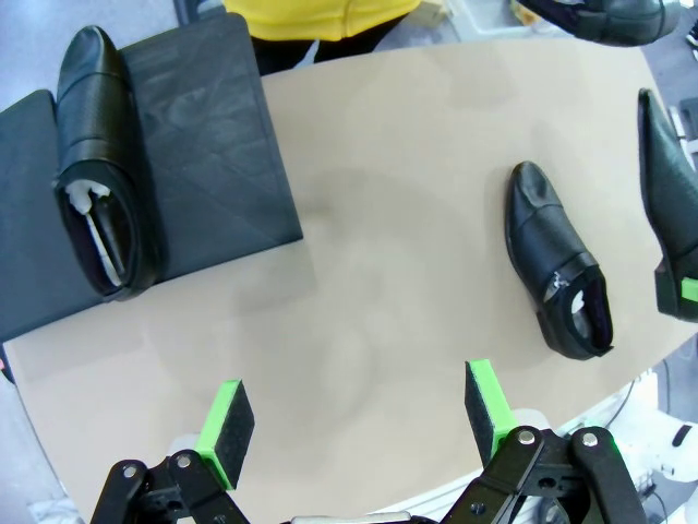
Input: What's the range from the camera to pixel x=623, y=209? No need to be exact. Tell me briefly.
Output: Estimated at 540 mm.
Input: Pixel x=243, y=111 from the stand at x=208, y=143, distance? No need to be exact. Tell me briefly.
Output: Around 46 mm, point to point.
Input: I'd like to know the distance between pixel x=623, y=209 and pixel x=311, y=325. No need to be exact. Tell me briefly.
Output: That's roughly 525 mm.
Input: How far is pixel x=414, y=308 away from pixel x=380, y=223? No need to be exact. Tell me briefly.
Output: My estimate is 114 mm.
